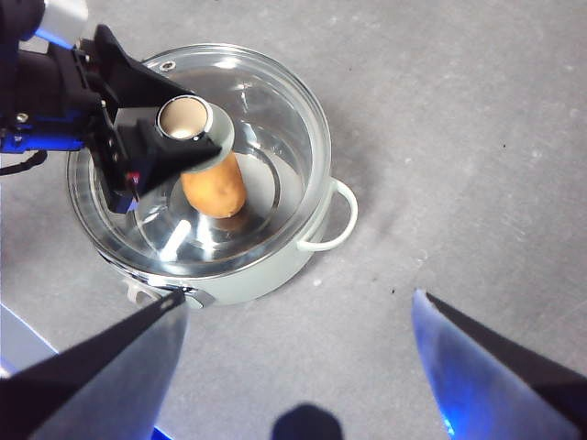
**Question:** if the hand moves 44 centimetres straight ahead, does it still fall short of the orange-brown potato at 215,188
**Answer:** No.

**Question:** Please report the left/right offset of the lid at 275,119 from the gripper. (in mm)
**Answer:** About 26 millimetres to the left.

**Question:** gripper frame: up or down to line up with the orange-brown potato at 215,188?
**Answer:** It's down in the gripper's frame.

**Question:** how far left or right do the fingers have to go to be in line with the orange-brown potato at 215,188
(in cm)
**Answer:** It comes to 8.3 centimetres to the left.

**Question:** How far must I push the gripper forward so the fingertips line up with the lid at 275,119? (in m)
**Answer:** Around 0.334 metres to go.

